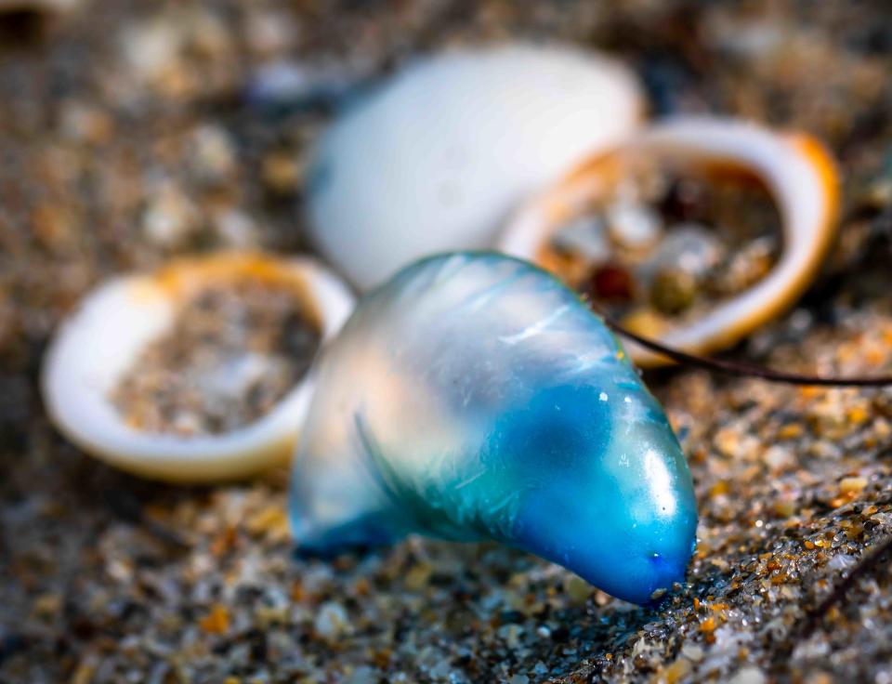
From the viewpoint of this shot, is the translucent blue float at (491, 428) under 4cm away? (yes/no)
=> No
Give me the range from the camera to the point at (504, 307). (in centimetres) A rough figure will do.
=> About 10cm
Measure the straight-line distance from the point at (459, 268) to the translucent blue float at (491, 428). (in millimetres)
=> About 13mm
